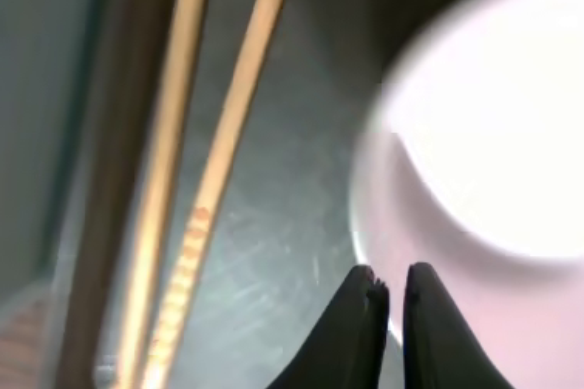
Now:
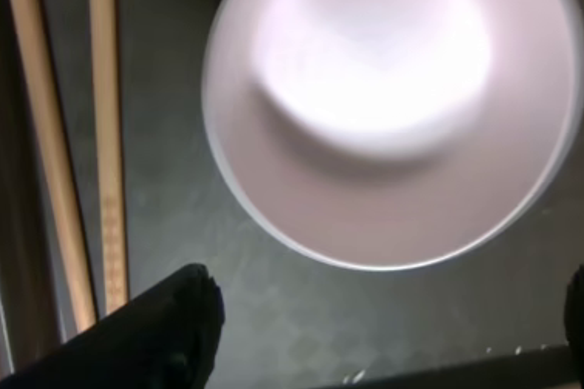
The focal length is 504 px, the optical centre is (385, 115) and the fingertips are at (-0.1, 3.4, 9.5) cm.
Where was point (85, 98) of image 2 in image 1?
[217, 97]
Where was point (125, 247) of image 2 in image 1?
[201, 263]
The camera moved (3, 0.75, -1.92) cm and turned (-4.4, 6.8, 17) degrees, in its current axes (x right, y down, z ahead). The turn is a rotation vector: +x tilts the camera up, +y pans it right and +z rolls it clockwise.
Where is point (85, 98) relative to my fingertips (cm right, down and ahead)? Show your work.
Same point in image 1: (217, 97)
Lens distortion: small
Without the rotation = (217, 97) rotated by (4.4, -6.8, -17) degrees = (144, 119)
Shift in x = 144 - 85 = 59 px
Pixels from centre = 144 - 385 = -241 px
Depth = (focal length * move right - pixels from centre * move ahead) / shift = (504 * 3 - (-241) * (-1.92)) / 59 = (1512 - 462.72) / 59 = 1049.28 / 59 = 17.8 cm
Right of the camera = (x - centre x) * depth / focal length = (85 - 385) * 17.8 / 504 = -10.6 cm
Down from the camera = (y - centre y) * depth / focal length = (98 - 115) * 17.8 / 504 = -0.6 cm
From the fingertips = (right, down, depth) - fingertips = (-10.6, -0.6, 17.8) - (-0.1, 3.4, 9.5) = (-10.5, -4.0, 8.3) cm
If I closed now, would that point be between the fingertips? no
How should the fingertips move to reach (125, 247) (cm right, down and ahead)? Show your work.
Same point in image 1: (201, 263)
Lens distortion: small
Without the rotation = (201, 263) rotated by (4.4, -6.8, -17) degrees = (184, 285)
Shift in x = 184 - 125 = 59 px
Pixels from centre = 184 - 385 = -201 px
Depth = (focal length * move right - pixels from centre * move ahead) / shift = (504 * 3 - (-201) * (-1.92)) / 59 = (1512 - 385.92) / 59 = 1126.08 / 59 = 19.1 cm
Right of the camera = (x - centre x) * depth / focal length = (125 - 385) * 19.1 / 504 = -9.9 cm
Down from the camera = (y - centre y) * depth / focal length = (247 - 115) * 19.1 / 504 = 5.0 cm
From the fingertips = (right, down, depth) - fingertips = (-9.9, 5.0, 19.1) - (-0.1, 3.4, 9.5) = (-9.8, 1.6, 9.6) cm
If I closed now, would that point be between the fingertips? no
